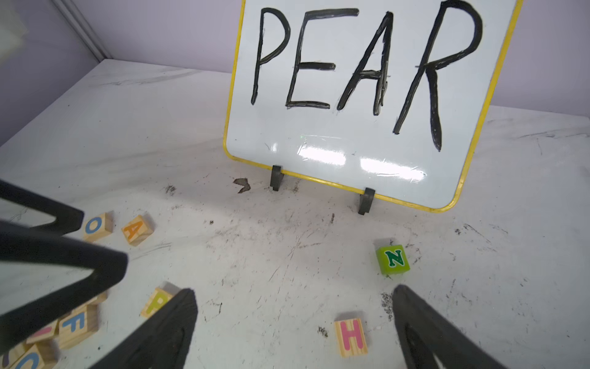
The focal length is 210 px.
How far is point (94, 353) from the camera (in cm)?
23.9
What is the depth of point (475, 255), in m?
0.274
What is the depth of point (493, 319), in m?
0.239
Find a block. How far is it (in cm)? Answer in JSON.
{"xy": [137, 230], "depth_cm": 29.9}
